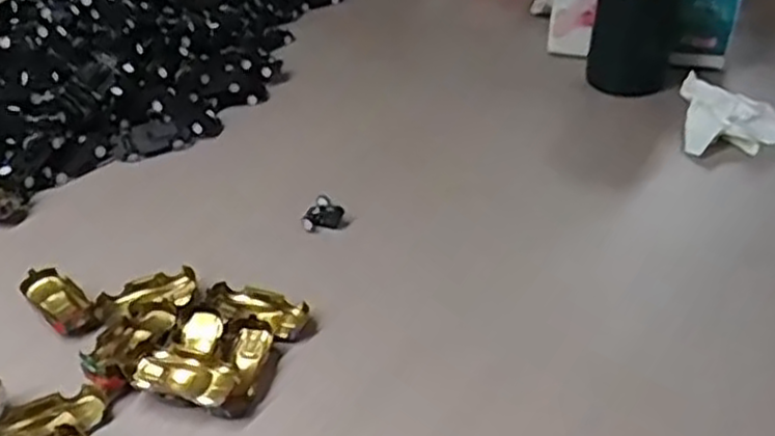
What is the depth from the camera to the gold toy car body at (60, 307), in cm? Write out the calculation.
Opposite edges: (30, 270), (90, 332)
True size parallel to the image plane ≈ 5.6 cm
Size in the image = √((90 − 30)² + (332 − 270)²) = 86 px
Focal length ≈ 790 px
Distance from the camera = focal length × true size ÷ size in the image = 790 × 5.6 ÷ 86 = 51.4 cm
